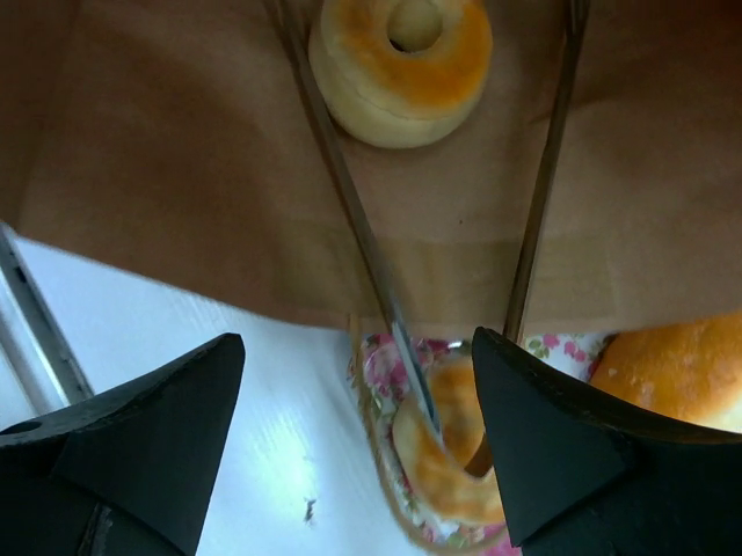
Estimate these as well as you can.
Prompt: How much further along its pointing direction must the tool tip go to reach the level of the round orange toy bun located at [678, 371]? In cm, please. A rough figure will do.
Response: About 2cm, forward only.

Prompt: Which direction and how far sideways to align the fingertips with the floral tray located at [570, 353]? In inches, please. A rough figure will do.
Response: 4in right, roughly.

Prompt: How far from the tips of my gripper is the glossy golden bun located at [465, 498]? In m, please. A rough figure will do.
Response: Looks like 0.10m.

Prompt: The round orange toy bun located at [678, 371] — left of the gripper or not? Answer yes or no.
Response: No.

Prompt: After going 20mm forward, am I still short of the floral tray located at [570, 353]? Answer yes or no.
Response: Yes.

